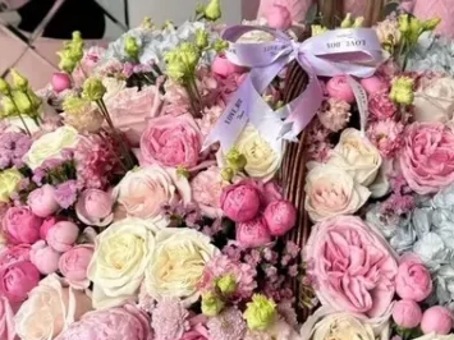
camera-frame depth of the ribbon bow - 118.5 cm
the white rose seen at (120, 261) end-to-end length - 8.5 cm
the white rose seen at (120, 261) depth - 109.5 cm
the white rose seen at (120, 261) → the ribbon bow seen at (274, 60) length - 24.7 cm
